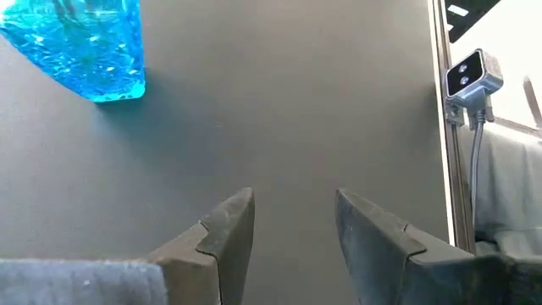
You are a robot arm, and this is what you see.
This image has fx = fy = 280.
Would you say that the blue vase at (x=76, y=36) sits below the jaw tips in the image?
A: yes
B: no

B

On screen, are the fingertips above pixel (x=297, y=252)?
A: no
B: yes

B

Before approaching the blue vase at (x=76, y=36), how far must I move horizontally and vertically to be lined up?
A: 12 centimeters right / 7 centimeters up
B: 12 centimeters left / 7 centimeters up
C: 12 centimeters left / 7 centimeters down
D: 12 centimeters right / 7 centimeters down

B

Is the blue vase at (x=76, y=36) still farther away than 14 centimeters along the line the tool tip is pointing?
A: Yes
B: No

B

